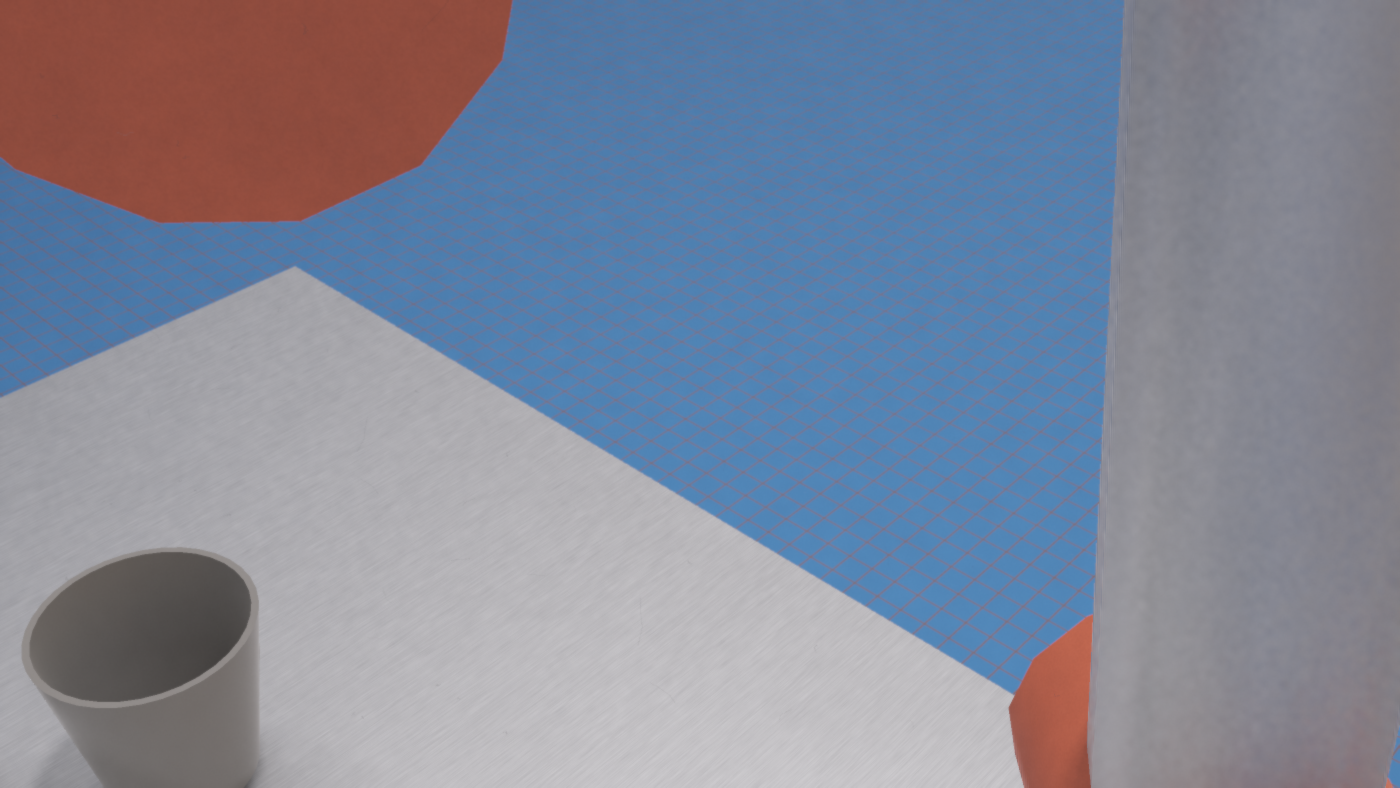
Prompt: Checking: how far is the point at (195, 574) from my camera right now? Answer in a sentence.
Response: The range from the camera to the point at (195, 574) is 640 millimetres.

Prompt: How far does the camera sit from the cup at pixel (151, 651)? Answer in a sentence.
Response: Along the camera's viewing axis, the cup at pixel (151, 651) is 654 millimetres out.

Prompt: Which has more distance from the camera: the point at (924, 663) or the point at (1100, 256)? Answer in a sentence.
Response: Looking at the point at (1100, 256) and the point at (924, 663), the one further back is the point at (1100, 256).

